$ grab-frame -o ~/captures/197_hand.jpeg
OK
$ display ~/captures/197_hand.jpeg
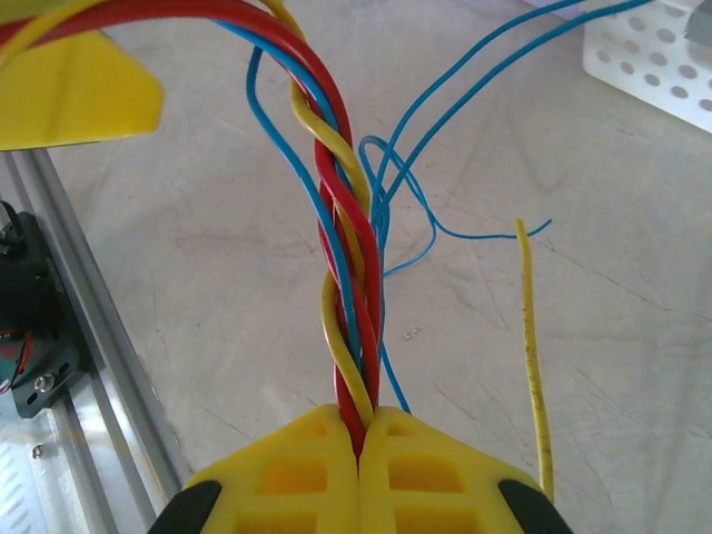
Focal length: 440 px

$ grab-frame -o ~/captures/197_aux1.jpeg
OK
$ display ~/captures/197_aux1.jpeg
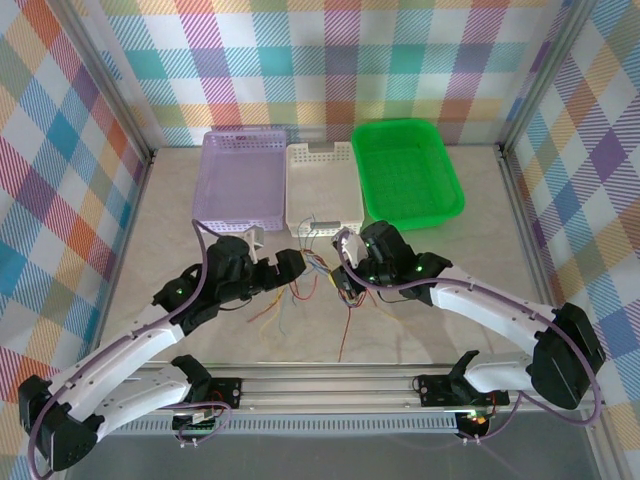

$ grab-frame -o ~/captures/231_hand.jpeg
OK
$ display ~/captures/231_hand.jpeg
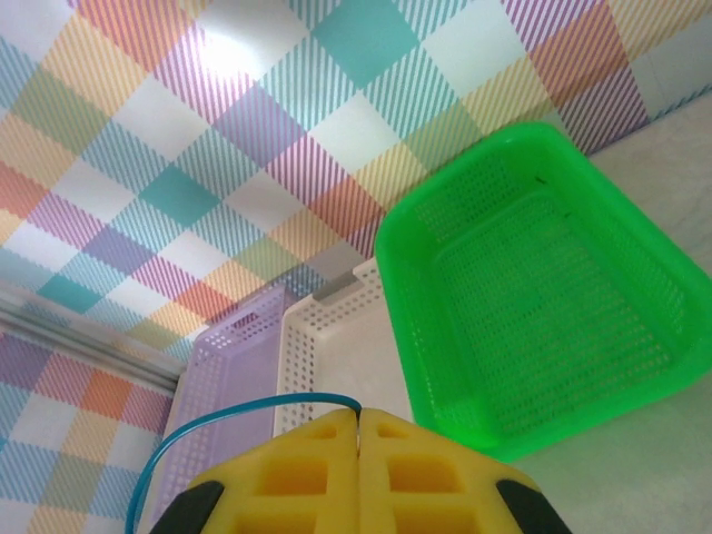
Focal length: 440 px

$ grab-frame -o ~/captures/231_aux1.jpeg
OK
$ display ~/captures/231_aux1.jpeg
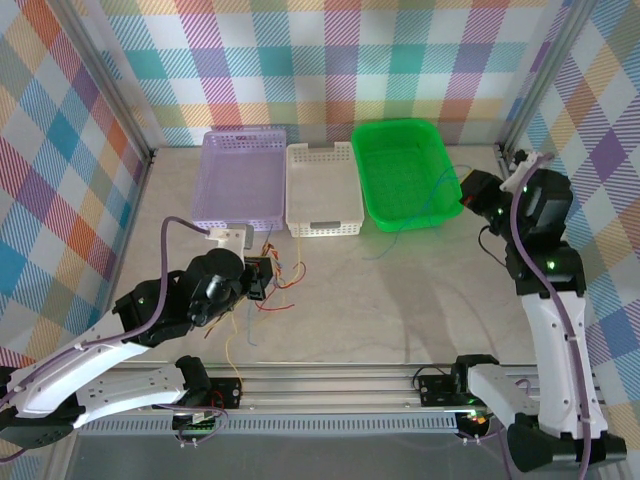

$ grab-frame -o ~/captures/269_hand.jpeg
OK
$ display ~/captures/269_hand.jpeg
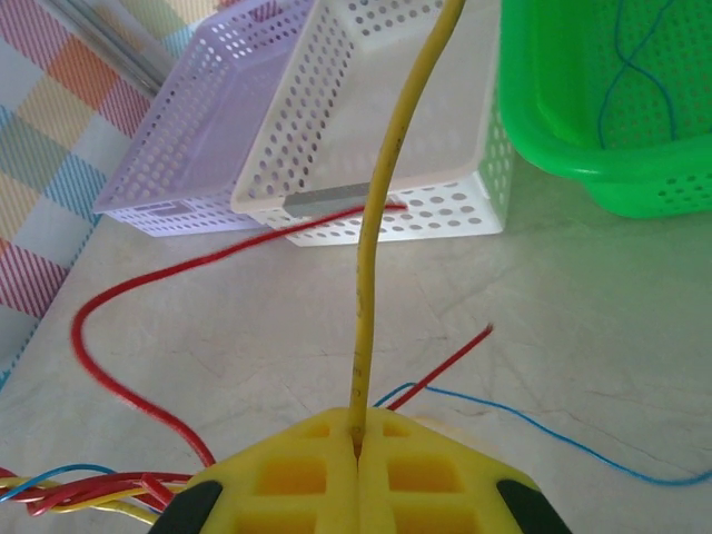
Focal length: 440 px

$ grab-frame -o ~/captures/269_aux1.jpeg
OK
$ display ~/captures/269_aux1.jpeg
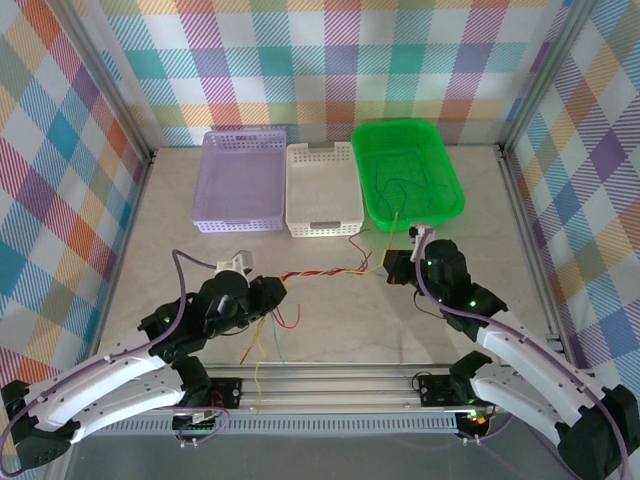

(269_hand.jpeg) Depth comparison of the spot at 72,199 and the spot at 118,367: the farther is the spot at 72,199.
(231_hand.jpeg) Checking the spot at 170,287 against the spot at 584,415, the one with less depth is the spot at 584,415.
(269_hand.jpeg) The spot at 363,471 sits 7 centimetres from the camera.
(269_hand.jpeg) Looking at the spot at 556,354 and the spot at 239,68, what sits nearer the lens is the spot at 556,354.
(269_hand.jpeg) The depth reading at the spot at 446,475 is 7 centimetres.
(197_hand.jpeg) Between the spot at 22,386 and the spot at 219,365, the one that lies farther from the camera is the spot at 22,386.
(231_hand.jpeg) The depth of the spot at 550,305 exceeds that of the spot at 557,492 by 9 centimetres.
